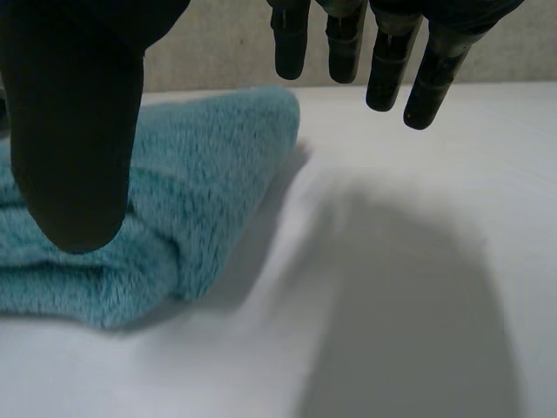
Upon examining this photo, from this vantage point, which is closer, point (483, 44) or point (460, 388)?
point (460, 388)

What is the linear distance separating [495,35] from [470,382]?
21.86 inches

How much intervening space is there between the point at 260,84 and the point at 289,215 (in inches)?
18.71

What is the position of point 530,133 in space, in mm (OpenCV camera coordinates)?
(311, -88, 414)

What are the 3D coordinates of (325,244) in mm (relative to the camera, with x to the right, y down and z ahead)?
(47, 35, 319)

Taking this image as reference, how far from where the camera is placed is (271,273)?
11.91 inches

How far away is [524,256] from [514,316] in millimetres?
63

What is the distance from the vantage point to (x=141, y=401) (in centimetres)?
23.0

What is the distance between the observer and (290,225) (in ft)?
1.13

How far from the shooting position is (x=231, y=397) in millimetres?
225

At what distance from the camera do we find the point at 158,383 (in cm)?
23.8

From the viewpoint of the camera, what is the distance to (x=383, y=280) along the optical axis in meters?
0.28

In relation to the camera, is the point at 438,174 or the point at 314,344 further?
the point at 438,174

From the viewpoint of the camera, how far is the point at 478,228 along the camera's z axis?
308 millimetres

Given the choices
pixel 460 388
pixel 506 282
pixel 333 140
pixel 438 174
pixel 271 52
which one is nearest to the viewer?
pixel 460 388

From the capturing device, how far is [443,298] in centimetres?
25.9
